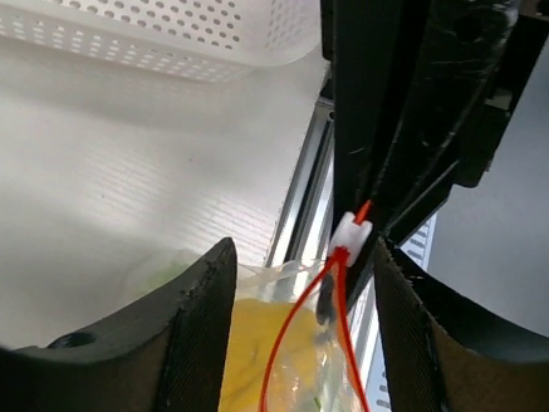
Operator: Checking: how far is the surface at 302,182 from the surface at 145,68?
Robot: Roughly 15.4 cm in a straight line.
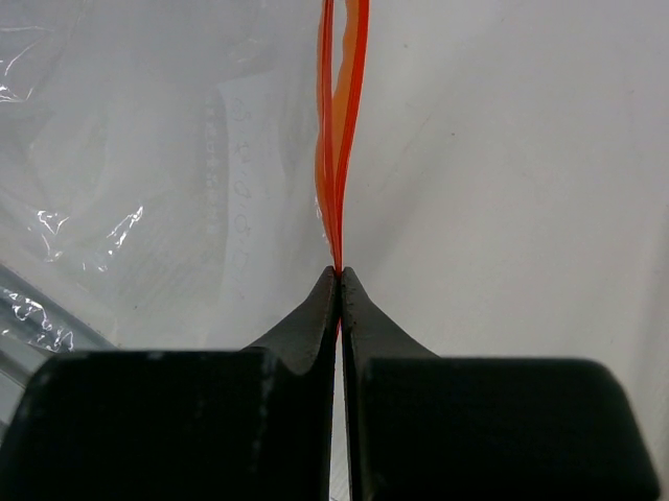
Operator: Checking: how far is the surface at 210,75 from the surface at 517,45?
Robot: Roughly 23.5 cm in a straight line.
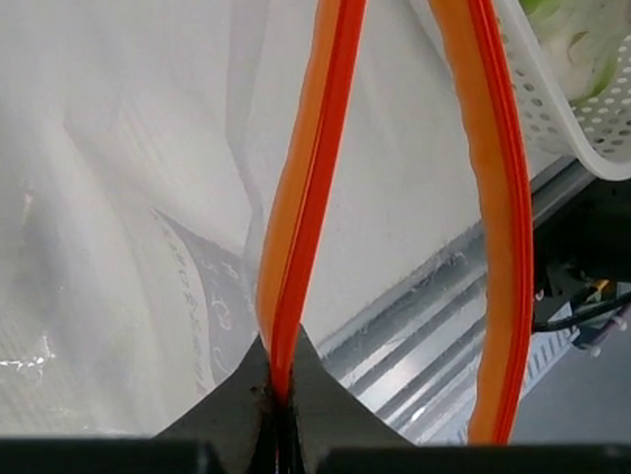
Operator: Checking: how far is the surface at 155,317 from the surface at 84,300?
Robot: Roughly 3.7 cm in a straight line.
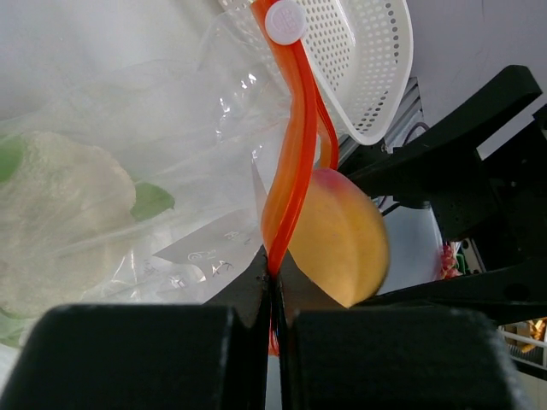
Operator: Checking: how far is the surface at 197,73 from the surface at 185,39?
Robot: Roughly 3.3 cm in a straight line.
